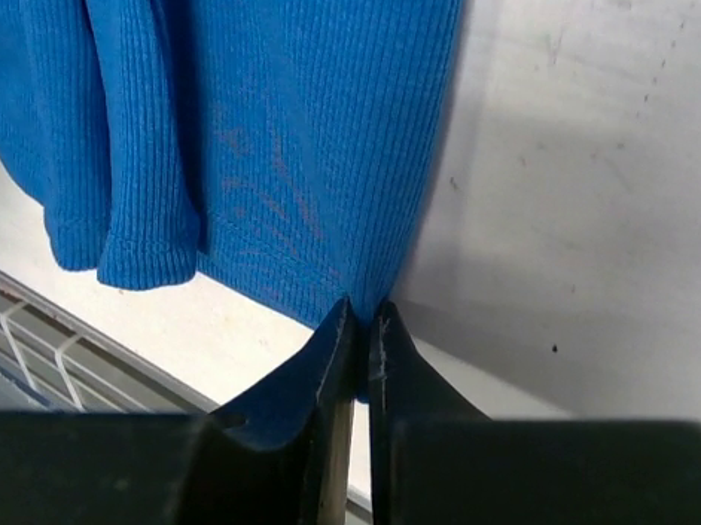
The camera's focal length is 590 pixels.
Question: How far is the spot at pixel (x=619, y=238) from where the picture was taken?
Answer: approx. 105 millimetres

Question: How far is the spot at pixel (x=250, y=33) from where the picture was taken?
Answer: approx. 124 millimetres

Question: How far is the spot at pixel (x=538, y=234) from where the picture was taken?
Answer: approx. 114 millimetres

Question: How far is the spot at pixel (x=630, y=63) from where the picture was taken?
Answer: approx. 88 millimetres

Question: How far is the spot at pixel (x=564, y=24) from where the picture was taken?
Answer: approx. 91 millimetres

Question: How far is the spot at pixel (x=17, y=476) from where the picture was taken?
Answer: approx. 33 millimetres

